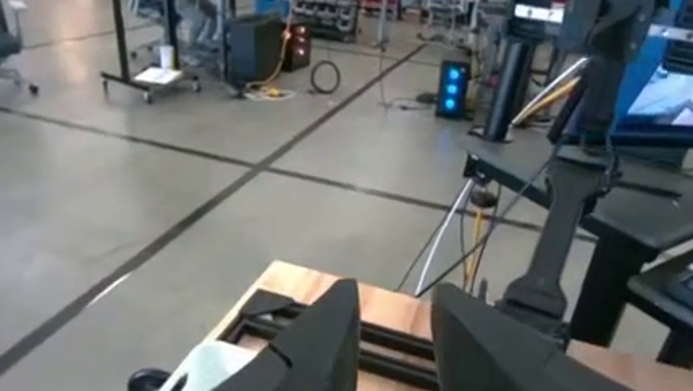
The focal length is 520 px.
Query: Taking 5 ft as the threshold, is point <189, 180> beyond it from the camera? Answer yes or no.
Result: yes
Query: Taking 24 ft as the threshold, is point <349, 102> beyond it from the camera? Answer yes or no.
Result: no
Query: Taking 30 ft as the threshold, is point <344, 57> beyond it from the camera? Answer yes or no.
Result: no
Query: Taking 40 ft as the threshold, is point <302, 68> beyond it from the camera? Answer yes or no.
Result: no
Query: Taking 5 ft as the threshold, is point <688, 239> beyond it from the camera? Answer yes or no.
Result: no
